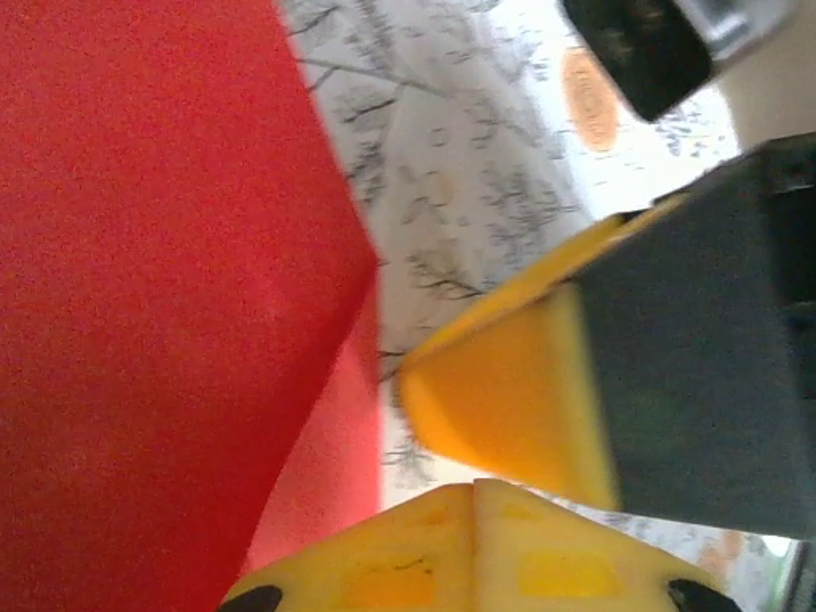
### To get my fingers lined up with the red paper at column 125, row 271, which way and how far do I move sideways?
0.05 m left

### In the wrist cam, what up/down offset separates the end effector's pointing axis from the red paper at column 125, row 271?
0.03 m up

